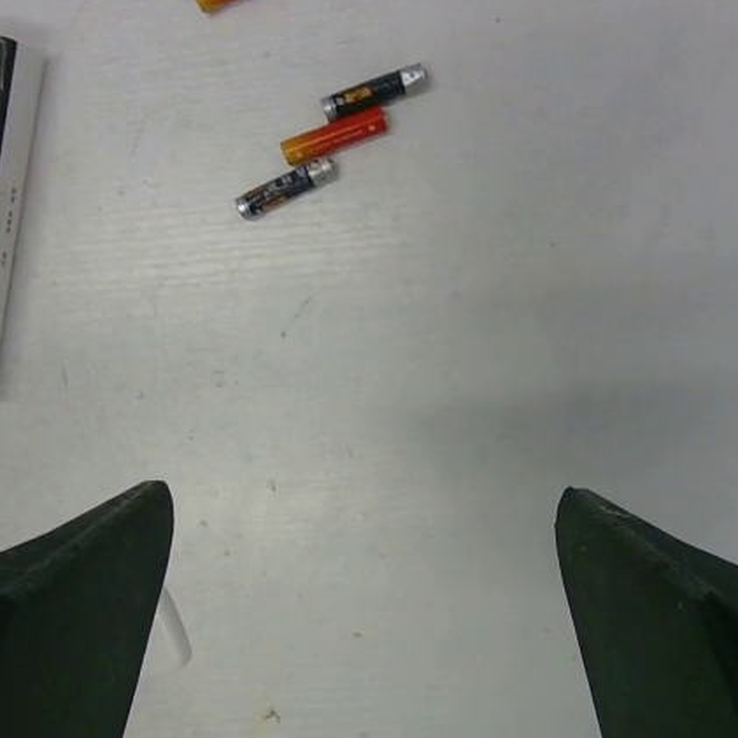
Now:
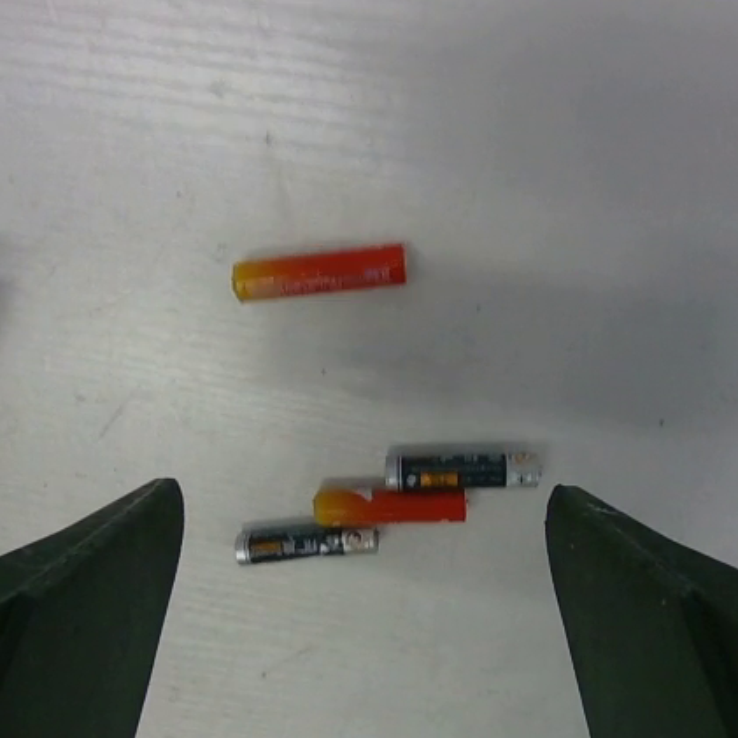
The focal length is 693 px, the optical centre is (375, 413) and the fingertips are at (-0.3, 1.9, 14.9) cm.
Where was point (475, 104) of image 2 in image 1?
out of view
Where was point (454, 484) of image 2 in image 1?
[369, 96]
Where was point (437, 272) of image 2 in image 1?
out of view
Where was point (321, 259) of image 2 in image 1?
out of view
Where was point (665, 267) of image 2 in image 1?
out of view
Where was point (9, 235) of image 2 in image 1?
[53, 22]
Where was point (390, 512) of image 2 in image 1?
[334, 140]
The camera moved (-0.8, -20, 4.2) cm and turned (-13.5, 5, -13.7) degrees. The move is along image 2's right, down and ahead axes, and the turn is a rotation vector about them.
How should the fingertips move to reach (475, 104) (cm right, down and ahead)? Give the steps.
Match in image 1: out of view, so can't triangulate
Depth by eye ≈ 15.8 cm
Right of the camera = (x − centre x) × depth / focal length = (475 − 375) × 15.8 / 693 = 2.3 cm
Down from the camera = (y − centre y) × depth / focal length = (104 − 413) × 15.8 / 693 = -7.0 cm
From the fingertips = (right, down, depth) − fingertips = (2.3, -7.0, 15.8) − (-0.3, 1.9, 14.9) = (2.6, -8.9, 0.9) cm
Would closing now pinch that exact spot? no
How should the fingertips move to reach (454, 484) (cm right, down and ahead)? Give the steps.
Match in image 1: (369, 96)
Lens distortion: small
Corrected for the turn = (369, 96) rotated by (13.5, -5, 13.7) degrees = (412, -127)
Disparity in y = -127 − 484 = -611 px
Pixels from centre = -127 − 413 = -540 px
Depth = (focal length × move down − pixels from centre × move ahead) / disparity = (693 × (-20) − (-540) × 4.2) / (-611) = (-13860 − (-2268)) / (-611) = -11592 / (-611) = 19.0 cm
Right of the camera = (x − centre x) × depth / focal length = (454 − 375) × 19.0 / 693 = 2.2 cm
Down from the camera = (y − centre y) × depth / focal length = (484 − 413) × 19.0 / 693 = 1.9 cm
From the fingertips = (right, down, depth) − fingertips = (2.2, 1.9, 19.0) − (-0.3, 1.9, 14.9) = (2.5, 0.0, 4.1) cm
Would closing now pinch that exact spot? no
